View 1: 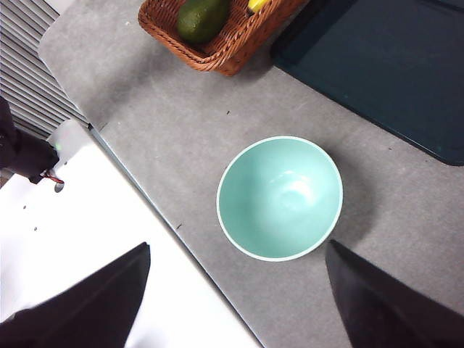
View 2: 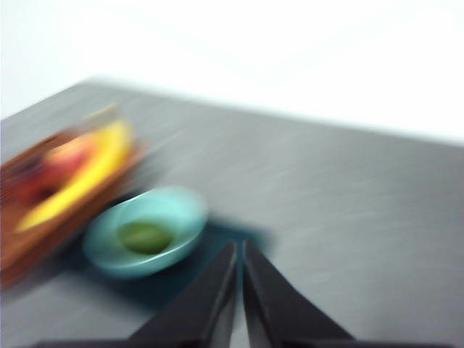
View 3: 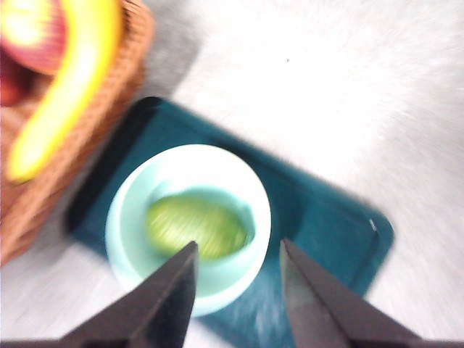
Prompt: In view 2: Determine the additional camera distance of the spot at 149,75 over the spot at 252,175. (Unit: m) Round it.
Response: 0.28 m.

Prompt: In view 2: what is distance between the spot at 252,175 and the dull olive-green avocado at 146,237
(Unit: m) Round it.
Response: 0.22 m.

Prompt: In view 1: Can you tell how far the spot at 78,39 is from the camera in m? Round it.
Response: 0.62 m.

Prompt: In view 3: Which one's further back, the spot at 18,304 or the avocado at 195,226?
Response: The spot at 18,304.

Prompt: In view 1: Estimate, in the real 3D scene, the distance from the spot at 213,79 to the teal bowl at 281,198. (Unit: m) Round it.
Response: 0.21 m.

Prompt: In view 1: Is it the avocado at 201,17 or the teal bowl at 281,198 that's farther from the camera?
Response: The avocado.

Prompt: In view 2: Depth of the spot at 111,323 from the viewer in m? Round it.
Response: 0.37 m.

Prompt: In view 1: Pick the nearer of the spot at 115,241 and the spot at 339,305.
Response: The spot at 339,305.

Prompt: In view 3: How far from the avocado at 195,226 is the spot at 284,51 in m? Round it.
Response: 0.18 m.

